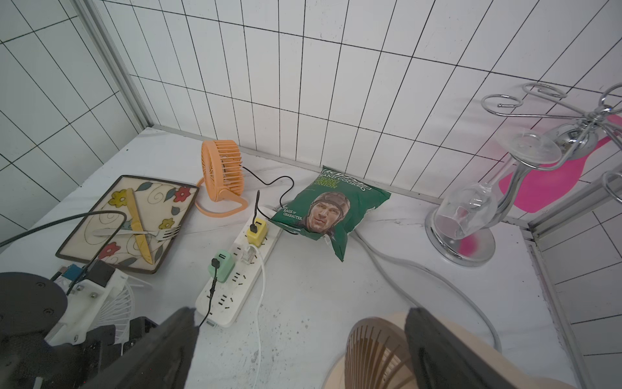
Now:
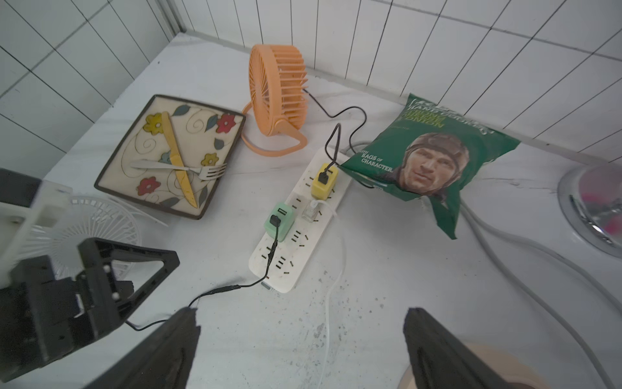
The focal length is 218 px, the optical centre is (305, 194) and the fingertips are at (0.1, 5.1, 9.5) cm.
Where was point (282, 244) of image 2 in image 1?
[223, 285]
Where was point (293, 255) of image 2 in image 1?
[232, 292]
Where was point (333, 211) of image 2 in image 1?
[265, 254]
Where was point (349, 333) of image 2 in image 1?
[280, 353]
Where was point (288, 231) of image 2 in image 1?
[228, 273]
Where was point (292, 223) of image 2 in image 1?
[232, 267]
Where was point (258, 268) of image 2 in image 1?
[203, 307]
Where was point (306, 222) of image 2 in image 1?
[244, 265]
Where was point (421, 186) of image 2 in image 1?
[319, 227]
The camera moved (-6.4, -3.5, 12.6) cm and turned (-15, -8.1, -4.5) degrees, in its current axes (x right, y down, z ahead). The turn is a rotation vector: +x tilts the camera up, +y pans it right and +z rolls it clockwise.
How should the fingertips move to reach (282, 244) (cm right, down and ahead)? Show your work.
Match in image 1: (223, 285)
Lens distortion: small, but non-square pixels can throw off triangulation
Depth ≈ 33.2 cm
Right of the camera ≈ -3.5 cm
Down from the camera ≈ 7.2 cm
Offset = (right, down, depth) - fingertips = (-3.5, 7.2, 33.2) - (0.1, 5.1, 9.5) = (-3.6, 2.1, 23.7) cm
Between the fingers? no
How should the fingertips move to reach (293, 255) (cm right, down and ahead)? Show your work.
Match in image 1: (232, 292)
Lens distortion: small, but non-square pixels can throw off triangulation
Depth ≈ 32.5 cm
Right of the camera ≈ -1.8 cm
Down from the camera ≈ 8.5 cm
Offset = (right, down, depth) - fingertips = (-1.8, 8.5, 32.5) - (0.1, 5.1, 9.5) = (-1.9, 3.4, 23.0) cm
Between the fingers? no
